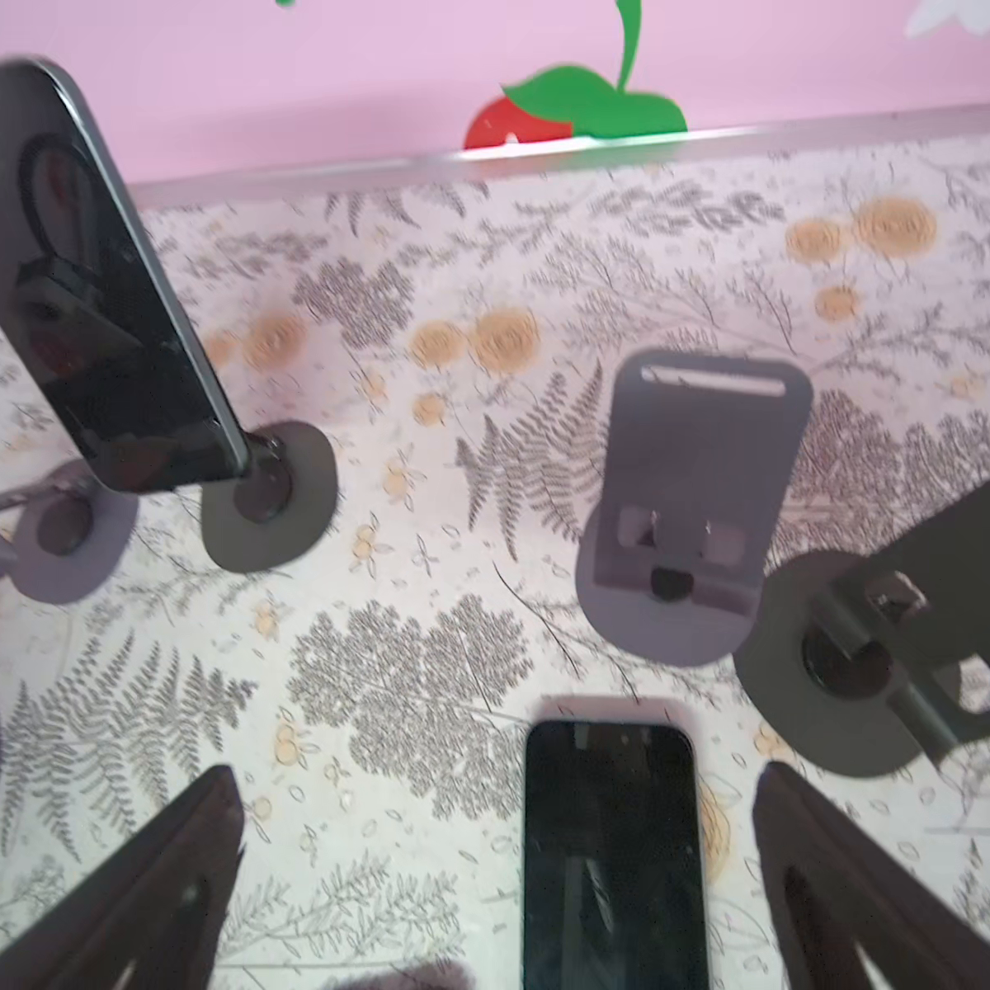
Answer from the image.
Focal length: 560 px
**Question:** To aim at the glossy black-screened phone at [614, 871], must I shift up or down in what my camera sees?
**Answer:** The answer is down.

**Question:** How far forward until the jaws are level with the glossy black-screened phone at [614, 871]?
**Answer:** I'd say 7.0 centimetres.

